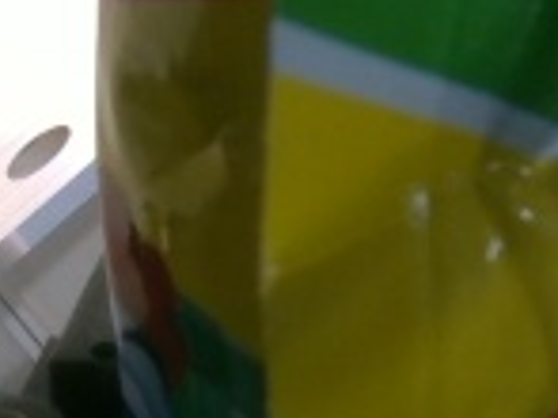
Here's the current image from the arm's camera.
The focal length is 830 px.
Prompt: In this picture, how far from the camera is pixel (556, 89)? Round it.
Response: About 6 centimeters.

Prompt: Work out how far pixel (24, 275) is from the camera's viewpoint. Round it.
Response: About 178 centimeters.

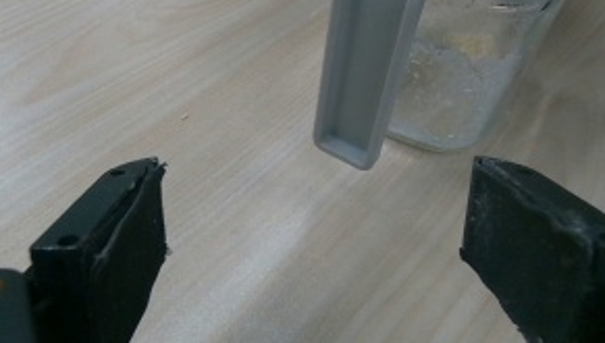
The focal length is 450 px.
Prompt: In this picture, how far from the camera is pixel (123, 302)? Round it.
Response: About 8 centimeters.

Prompt: Work out how far pixel (298, 42) is from the camera's viewpoint. Round it.
Response: About 23 centimeters.

